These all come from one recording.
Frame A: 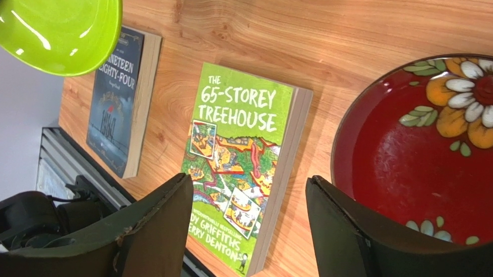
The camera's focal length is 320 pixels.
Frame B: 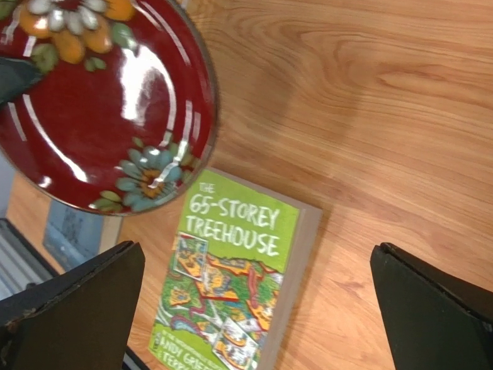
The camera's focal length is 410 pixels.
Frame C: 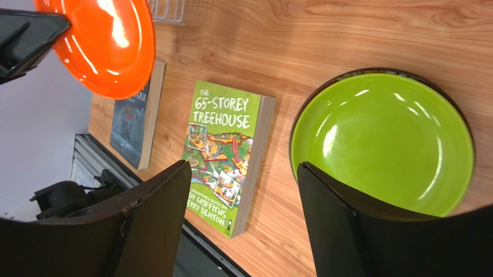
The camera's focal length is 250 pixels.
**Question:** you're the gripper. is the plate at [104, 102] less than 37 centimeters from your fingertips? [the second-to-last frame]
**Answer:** Yep.

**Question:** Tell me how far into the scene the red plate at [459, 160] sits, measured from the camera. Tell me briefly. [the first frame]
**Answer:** Maybe 22.0 centimeters.

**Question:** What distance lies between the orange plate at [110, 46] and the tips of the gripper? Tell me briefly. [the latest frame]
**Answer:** Approximately 21.2 centimeters.

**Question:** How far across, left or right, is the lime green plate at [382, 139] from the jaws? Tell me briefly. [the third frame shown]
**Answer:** Something like 13.3 centimeters right.

